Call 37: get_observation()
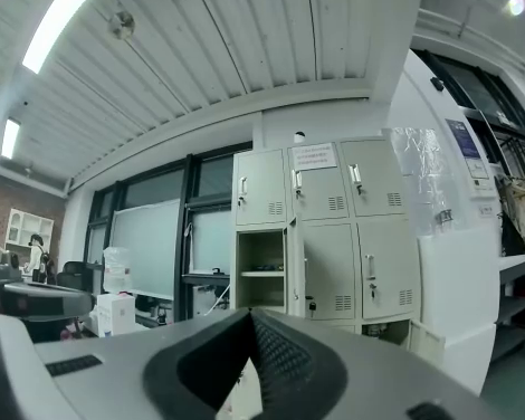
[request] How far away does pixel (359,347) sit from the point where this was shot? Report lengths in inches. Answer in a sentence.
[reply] The camera sees pixel (359,347) at a depth of 1.9 inches.
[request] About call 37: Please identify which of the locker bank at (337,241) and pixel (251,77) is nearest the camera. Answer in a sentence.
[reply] Measured from the camera, the closer of the locker bank at (337,241) and pixel (251,77) is the locker bank at (337,241).
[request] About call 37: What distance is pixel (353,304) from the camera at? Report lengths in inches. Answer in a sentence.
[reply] Pixel (353,304) has a depth from the camera of 24.4 inches.
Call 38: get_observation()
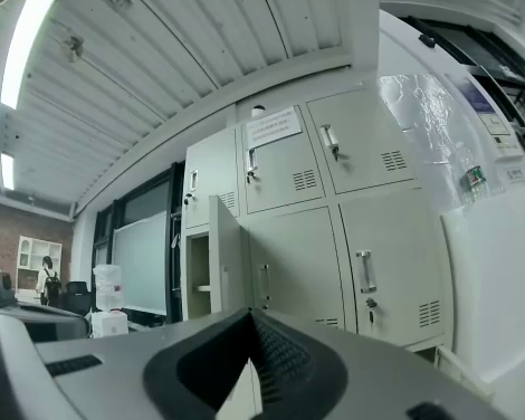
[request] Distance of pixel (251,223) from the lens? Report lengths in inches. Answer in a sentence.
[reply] From where the picture was taken, pixel (251,223) is about 22.2 inches away.
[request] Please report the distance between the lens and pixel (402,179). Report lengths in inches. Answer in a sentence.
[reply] The distance from the camera to pixel (402,179) is 17.1 inches.
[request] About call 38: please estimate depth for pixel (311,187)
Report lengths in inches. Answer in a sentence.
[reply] From where the picture was taken, pixel (311,187) is about 20.8 inches away.
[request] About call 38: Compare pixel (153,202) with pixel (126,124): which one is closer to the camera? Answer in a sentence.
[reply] Pixel (153,202) and pixel (126,124) differ in depth, and the closer of them is pixel (126,124).
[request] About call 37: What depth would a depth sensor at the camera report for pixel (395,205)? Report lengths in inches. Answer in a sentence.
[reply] The picture puts pixel (395,205) at a depth of 27.8 inches.
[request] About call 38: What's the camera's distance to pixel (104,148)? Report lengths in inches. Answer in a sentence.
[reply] Pixel (104,148) is at a depth of 70.5 inches.
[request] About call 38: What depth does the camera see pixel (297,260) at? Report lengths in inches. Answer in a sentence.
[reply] The estimated depth of pixel (297,260) from the camera is 18.7 inches.
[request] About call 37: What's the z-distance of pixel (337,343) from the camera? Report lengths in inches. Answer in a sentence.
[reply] The z-distance from the camera to pixel (337,343) is 2.1 inches.
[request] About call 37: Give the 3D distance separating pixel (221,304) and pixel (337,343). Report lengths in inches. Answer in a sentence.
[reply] The real-world distance between pixel (221,304) and pixel (337,343) is approximately 72.8 inches.
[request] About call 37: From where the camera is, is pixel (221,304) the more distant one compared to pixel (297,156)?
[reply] Yes
